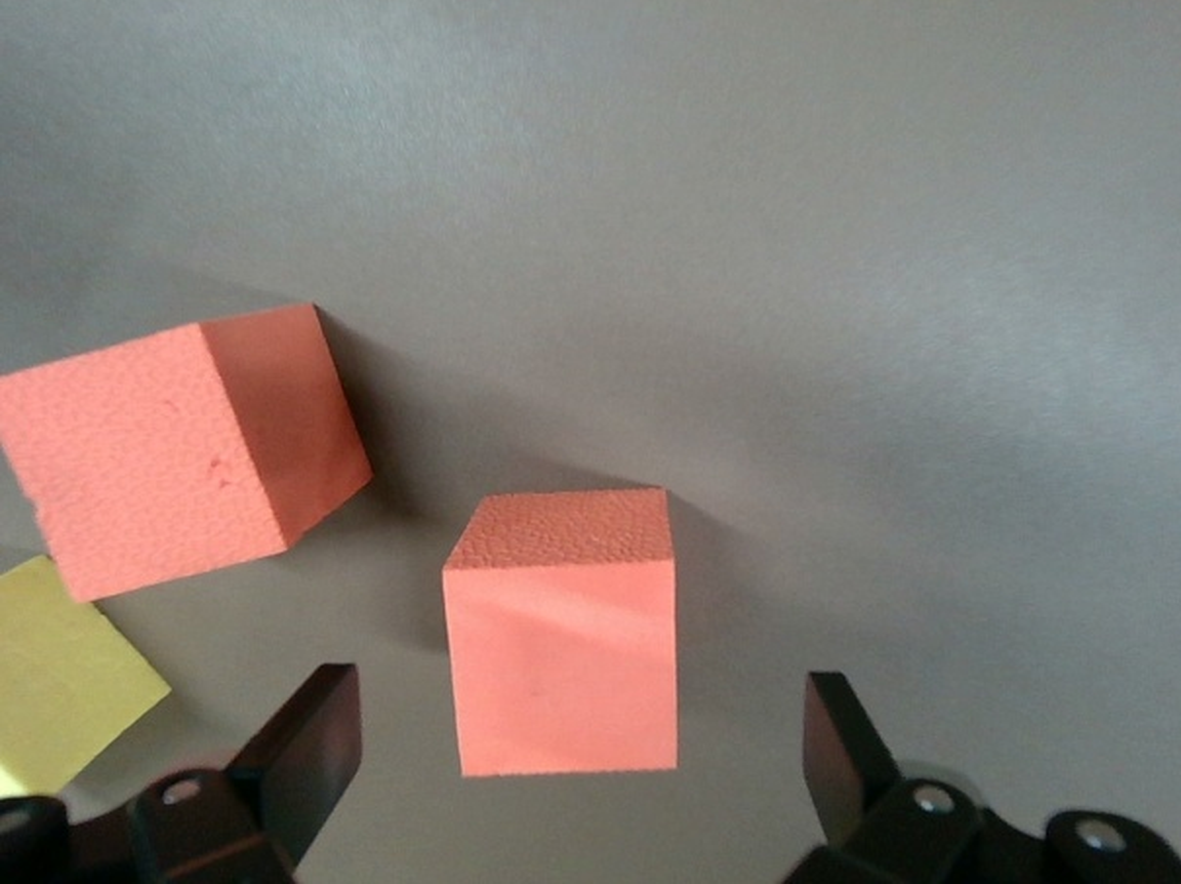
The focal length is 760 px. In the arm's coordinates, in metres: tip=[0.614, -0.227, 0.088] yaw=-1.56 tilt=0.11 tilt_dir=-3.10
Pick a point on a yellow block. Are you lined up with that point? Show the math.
Yellow block: pixel (59, 682)
Going straight down, the gripper lands at: (590, 639)
Gap right in the image ≈ -0.168 m
Gap up in the image ≈ -0.030 m
Image right, in the arm's axes = (cos(yaw), sin(yaw)) = (cos(-1.56), sin(-1.56)) = (0.011, -1.000)
Image up, in the arm's axes = (-sin(yaw), cos(yaw)) = (1.000, 0.011)
Move = gap right × image right + gap up × image up = -0.168 × (0.011, -1.000) + (-0.030) × (1.000, 0.011) = (-0.032, 0.168) m
Goal = tip + move = (0.614, -0.227) + (-0.032, 0.168) = (0.582, -0.059) m
Length of the move = √((-0.032)² + 0.168²) = 0.171 m
Lined up (within 0.02 m)? 0.171 ≥ 0.02, so no
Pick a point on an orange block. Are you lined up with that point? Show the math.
Orange block: pixel (561, 633)
Going straight down, the gripper lands at: (590, 639)
Gap right in the image ≈ -0.007 m
Gap up in the image ≈ 0.001 m
Image right, in the arm's axes = (cos(yaw), sin(yaw)) = (cos(-1.56), sin(-1.56)) = (0.011, -1.000)
Image up, in the arm's axes = (-sin(yaw), cos(yaw)) = (1.000, 0.011)
Move = gap right × image right + gap up × image up = -0.007 × (0.011, -1.000) + 0.001 × (1.000, 0.011) = (0.001, 0.007) m
Goal = tip + move = (0.614, -0.227) + (0.001, 0.007) = (0.615, -0.220) m
Length of the move = √(0.001² + 0.007²) = 0.007 m
Lined up (within 0.02 m)? 0.007 < 0.02, so yes
